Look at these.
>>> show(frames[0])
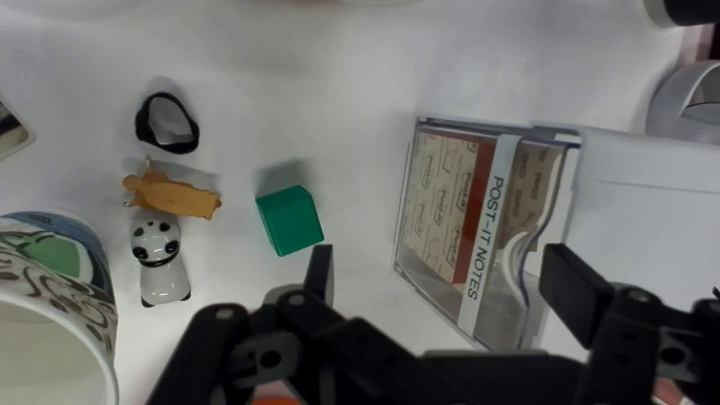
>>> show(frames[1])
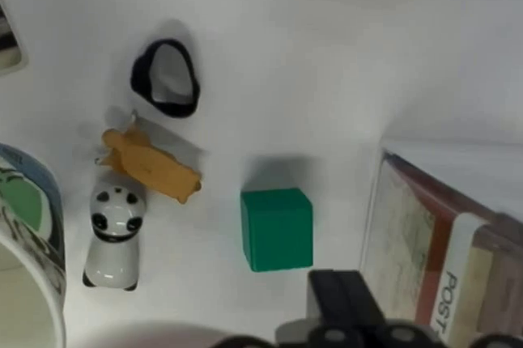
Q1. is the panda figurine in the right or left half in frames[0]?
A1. Left

